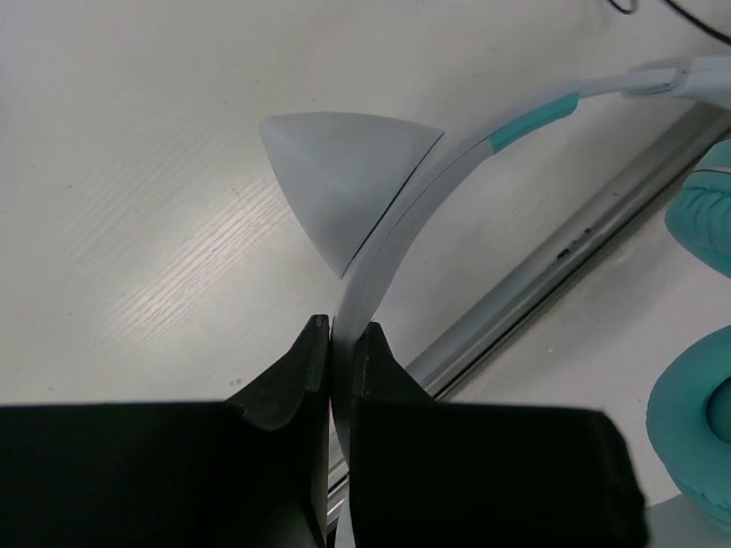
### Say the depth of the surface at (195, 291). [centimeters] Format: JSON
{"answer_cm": 32.6}

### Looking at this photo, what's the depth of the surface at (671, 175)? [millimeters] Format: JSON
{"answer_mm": 354}

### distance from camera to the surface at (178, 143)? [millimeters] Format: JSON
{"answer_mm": 308}

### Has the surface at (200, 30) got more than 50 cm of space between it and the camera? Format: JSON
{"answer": false}

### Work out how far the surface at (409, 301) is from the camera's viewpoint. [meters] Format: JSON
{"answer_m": 0.345}

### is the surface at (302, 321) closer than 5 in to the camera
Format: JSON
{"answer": false}

